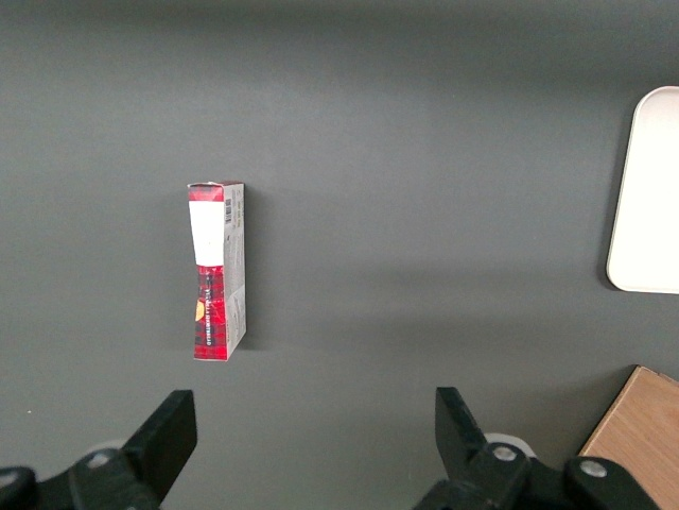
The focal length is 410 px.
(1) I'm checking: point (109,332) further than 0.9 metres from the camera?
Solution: no
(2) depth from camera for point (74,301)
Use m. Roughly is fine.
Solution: 0.54 metres
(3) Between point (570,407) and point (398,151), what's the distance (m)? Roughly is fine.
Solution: 0.43 metres
